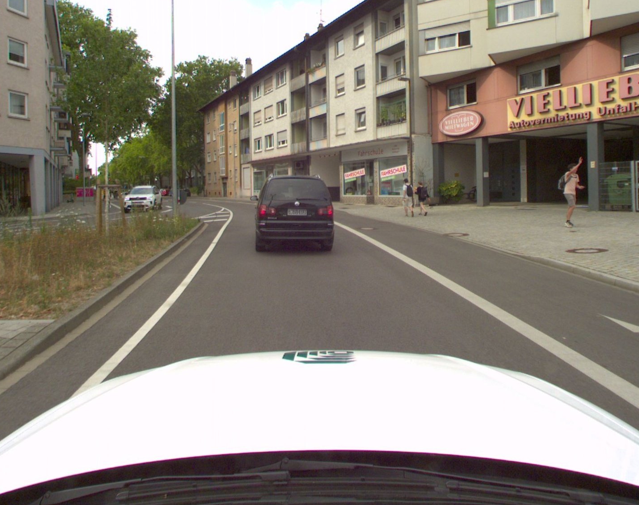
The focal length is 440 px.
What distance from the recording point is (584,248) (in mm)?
9888

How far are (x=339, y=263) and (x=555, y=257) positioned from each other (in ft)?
14.6

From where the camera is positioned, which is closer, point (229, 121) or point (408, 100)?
point (408, 100)

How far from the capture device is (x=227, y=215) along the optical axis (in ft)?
64.2

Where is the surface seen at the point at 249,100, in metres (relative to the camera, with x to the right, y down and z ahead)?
(-7.79, -16.46, 45.85)

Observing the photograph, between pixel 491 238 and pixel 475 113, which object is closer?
pixel 491 238

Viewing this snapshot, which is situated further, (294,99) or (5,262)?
(294,99)

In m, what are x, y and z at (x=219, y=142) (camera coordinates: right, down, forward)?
(-13.42, -14.42, 56.36)

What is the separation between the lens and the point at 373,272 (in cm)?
750

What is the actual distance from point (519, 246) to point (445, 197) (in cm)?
1457

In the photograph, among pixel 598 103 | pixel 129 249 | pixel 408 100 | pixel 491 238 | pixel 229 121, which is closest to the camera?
pixel 129 249

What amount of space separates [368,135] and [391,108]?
2.95 metres

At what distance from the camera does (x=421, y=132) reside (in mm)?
24504

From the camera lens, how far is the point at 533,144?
77.5ft

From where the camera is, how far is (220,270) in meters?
7.51

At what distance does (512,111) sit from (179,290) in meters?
19.1

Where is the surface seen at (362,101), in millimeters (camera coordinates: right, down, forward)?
(2858, -9981, 28001)

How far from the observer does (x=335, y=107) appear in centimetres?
3089

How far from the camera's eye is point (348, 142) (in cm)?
2762

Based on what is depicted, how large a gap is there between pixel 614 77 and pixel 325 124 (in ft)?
71.9

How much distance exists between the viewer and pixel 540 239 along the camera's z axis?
1167 centimetres

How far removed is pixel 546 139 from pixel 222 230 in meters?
19.9

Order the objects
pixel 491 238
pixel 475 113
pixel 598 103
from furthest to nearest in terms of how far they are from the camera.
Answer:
1. pixel 475 113
2. pixel 598 103
3. pixel 491 238
